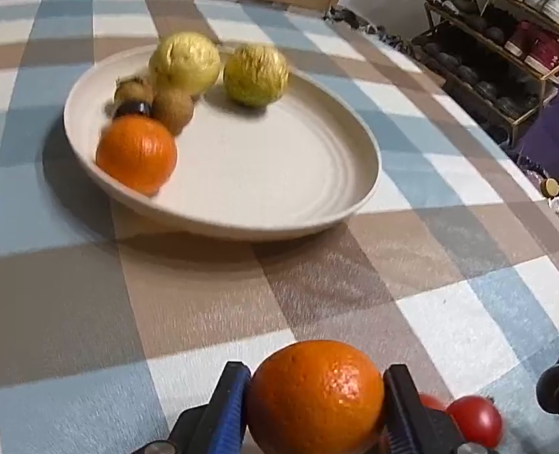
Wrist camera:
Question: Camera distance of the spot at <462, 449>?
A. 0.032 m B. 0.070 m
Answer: B. 0.070 m

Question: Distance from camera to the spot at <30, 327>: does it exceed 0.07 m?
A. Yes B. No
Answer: A. Yes

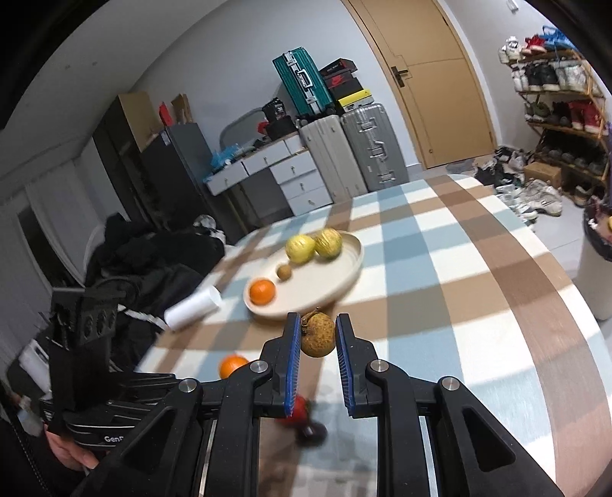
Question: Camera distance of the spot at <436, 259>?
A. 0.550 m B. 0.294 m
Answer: B. 0.294 m

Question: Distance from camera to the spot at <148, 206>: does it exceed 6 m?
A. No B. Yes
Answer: A. No

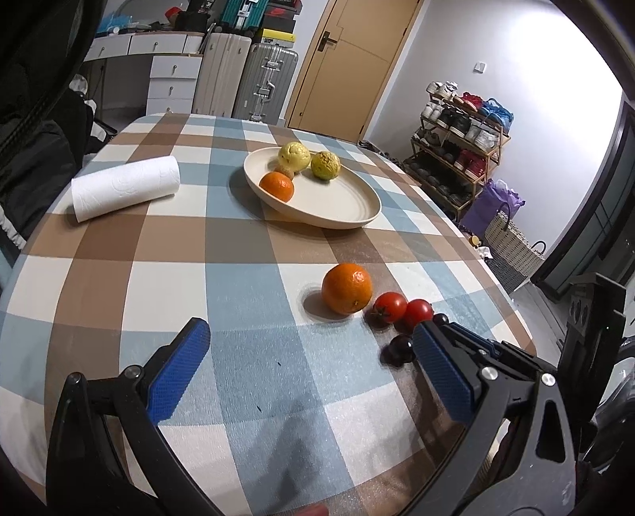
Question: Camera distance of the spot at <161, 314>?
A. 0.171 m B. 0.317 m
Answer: A. 0.171 m

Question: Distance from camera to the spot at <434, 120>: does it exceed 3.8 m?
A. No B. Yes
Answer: A. No

